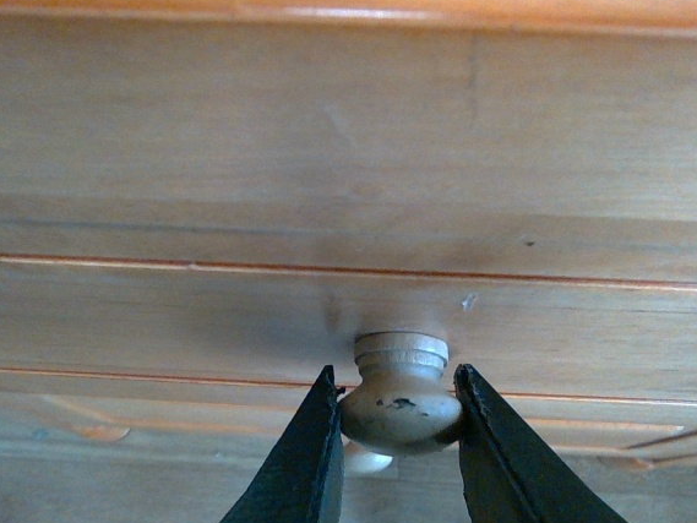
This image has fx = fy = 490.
Q: What distance is pixel (413, 518) from the camera at, in mm?
A: approx. 409 mm
Q: In this image, which is closer: pixel (153, 336) or pixel (282, 277)?
A: pixel (282, 277)
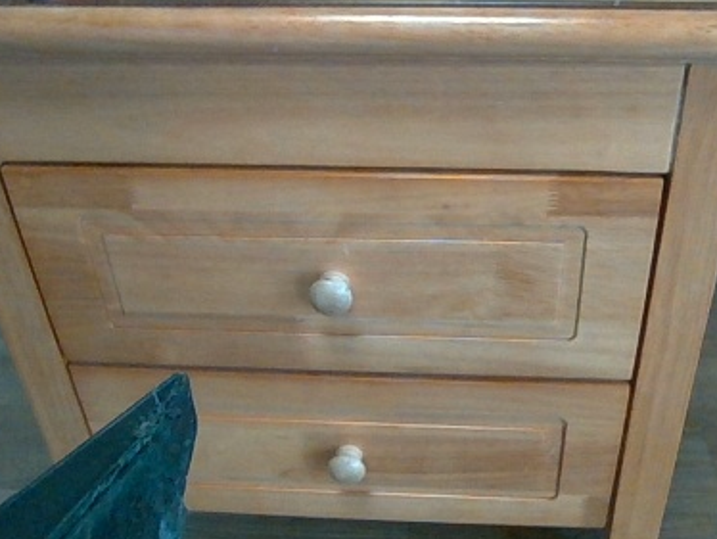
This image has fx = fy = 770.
Q: What distance is pixel (263, 116) from the camera at, in mm?
A: approx. 404 mm
Q: In this image, which is closer: pixel (505, 424) or pixel (564, 102)?
A: pixel (564, 102)
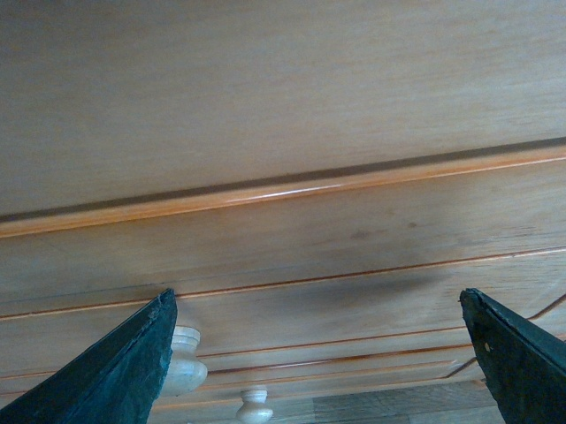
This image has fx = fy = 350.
Q: What distance is pixel (358, 320) from the camera at, in mm?
A: approx. 131 mm
Q: In this image, which is closer: pixel (313, 323) or pixel (409, 245)?
A: pixel (409, 245)
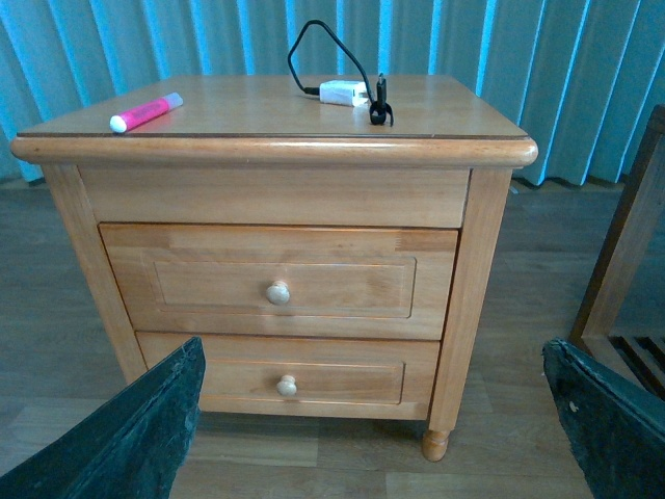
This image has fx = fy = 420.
Q: What distance is pixel (548, 269) from the camera at, in mm?
A: approx. 1045 mm
Q: In this image, which is closer: pixel (243, 290) or pixel (562, 89)?
A: pixel (243, 290)
